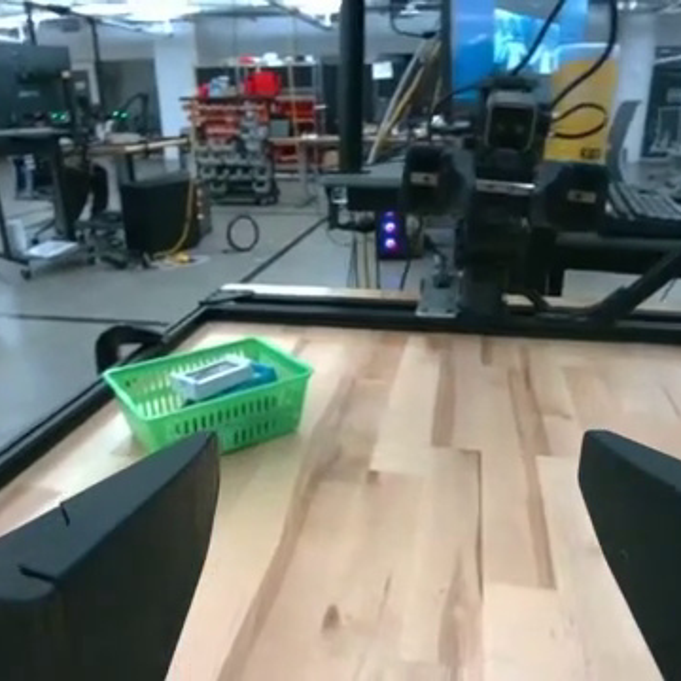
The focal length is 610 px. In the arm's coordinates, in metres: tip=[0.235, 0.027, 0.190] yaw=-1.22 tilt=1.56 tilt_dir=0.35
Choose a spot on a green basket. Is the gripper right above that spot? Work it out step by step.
Green basket: pixel (252, 415)
Going straight down, the gripper lands: below the picture
Error right in the picture ≈ -0.096 m
Error up in the picture ≈ 0.361 m
Picture right, in the arm's axes = (cos(yaw), sin(yaw)) = (cos(-1.22), sin(-1.22)) = (0.344, -0.939)
Picture up, in the arm's axes = (-sin(yaw), cos(yaw)) = (0.939, 0.344)
Move = error right × picture right + error up × picture up = -0.096 × (0.344, -0.939) + 0.361 × (0.939, 0.344) = (0.306, 0.214) m
Goal = tip + move = (0.235, 0.027) + (0.306, 0.214) = (0.541, 0.241) m
Length of the move = √(0.306² + 0.214²) = 0.373 m
Lined up (within 0.02 m)? 0.373 ≥ 0.02, so no
